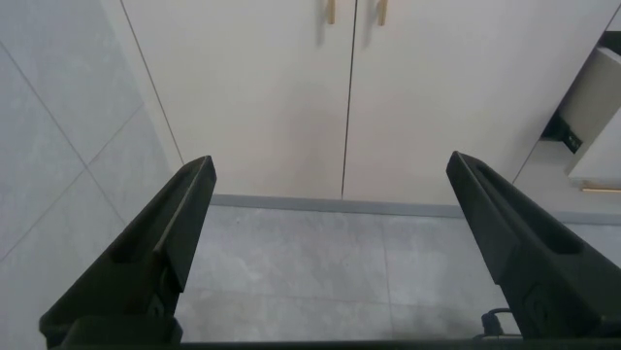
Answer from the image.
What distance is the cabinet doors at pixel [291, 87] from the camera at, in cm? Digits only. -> 63.5
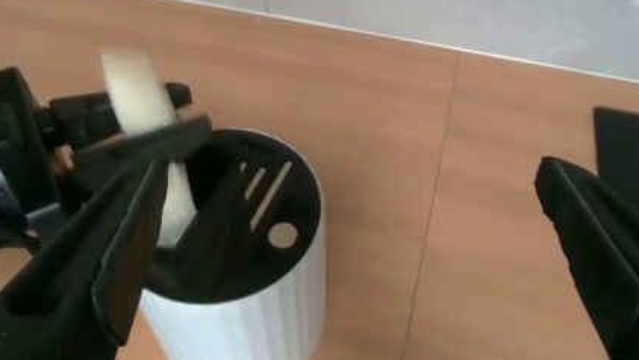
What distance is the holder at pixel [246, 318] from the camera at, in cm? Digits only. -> 33.1
